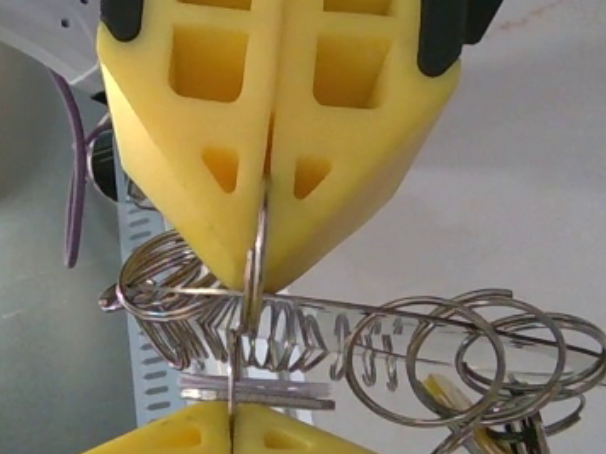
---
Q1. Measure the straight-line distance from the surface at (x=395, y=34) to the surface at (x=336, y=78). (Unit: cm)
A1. About 1 cm.

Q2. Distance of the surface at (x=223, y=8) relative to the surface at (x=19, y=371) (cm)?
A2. About 49 cm apart.

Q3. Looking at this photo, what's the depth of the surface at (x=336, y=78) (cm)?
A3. About 10 cm.

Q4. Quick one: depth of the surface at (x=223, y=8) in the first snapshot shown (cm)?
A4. Somewhere near 10 cm.

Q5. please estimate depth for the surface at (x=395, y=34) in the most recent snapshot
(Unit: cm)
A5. Looks like 9 cm.

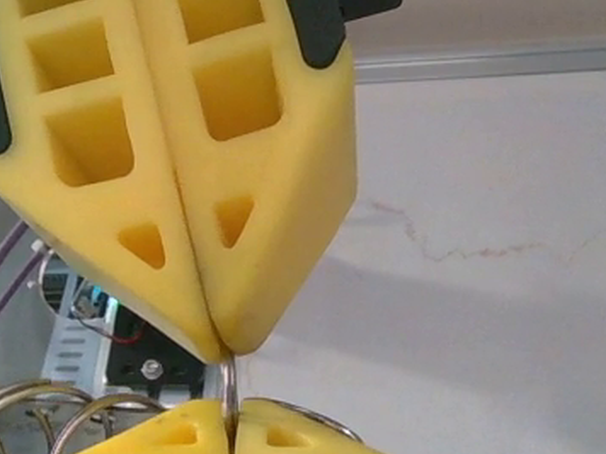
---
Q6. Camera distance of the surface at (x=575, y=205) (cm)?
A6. Around 54 cm.

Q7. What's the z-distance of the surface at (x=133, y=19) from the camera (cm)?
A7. It's 8 cm away.

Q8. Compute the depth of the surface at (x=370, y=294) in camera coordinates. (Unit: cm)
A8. About 50 cm from the camera.

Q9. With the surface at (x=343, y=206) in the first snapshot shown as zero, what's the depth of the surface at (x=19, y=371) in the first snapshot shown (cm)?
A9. Depth difference is 42 cm.

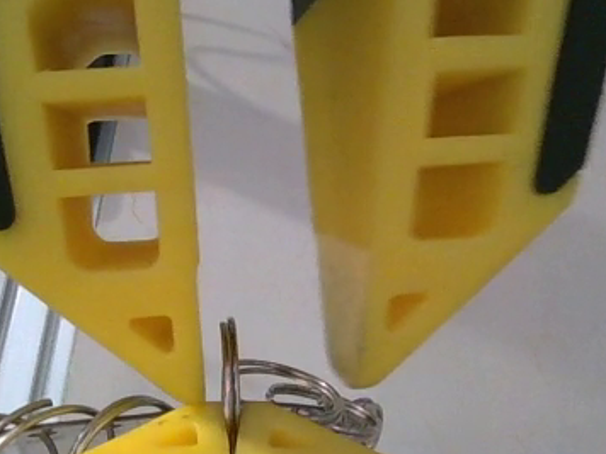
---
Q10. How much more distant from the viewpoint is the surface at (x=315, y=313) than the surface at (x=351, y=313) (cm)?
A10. Something like 35 cm.

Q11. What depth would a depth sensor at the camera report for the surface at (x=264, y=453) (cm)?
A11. About 8 cm.

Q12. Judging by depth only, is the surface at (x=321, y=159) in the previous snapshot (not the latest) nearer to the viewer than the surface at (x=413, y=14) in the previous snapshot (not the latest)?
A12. yes

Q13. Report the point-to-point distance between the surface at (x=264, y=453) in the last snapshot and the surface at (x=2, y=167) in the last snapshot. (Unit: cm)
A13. Around 4 cm.

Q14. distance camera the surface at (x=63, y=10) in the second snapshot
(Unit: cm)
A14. 8 cm, roughly.

